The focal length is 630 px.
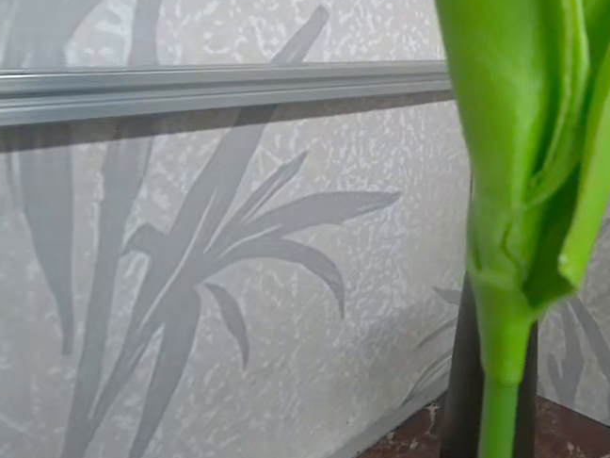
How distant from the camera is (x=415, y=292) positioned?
81.0cm

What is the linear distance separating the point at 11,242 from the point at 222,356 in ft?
0.681

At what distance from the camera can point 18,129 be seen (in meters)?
0.490

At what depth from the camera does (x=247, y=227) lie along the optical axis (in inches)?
24.68

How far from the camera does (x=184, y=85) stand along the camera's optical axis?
1.679ft

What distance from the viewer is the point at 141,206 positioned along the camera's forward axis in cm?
55.8

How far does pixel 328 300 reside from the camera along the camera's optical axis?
71.5cm

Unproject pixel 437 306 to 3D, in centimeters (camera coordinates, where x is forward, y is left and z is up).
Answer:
(84.7, -18.0, -9.7)

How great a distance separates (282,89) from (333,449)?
39.9 centimetres

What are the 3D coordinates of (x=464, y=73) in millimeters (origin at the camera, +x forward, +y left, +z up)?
(72, -19, 17)

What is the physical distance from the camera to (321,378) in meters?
0.730

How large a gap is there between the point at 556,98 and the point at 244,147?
542mm

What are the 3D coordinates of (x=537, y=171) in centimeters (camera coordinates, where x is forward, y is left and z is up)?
(7.4, -2.9, 0.6)

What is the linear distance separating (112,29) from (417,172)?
0.380m

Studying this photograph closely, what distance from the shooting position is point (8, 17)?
46.8 centimetres

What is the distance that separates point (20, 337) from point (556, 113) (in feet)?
1.668

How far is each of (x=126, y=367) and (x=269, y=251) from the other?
0.485 ft

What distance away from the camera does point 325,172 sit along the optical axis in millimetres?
673
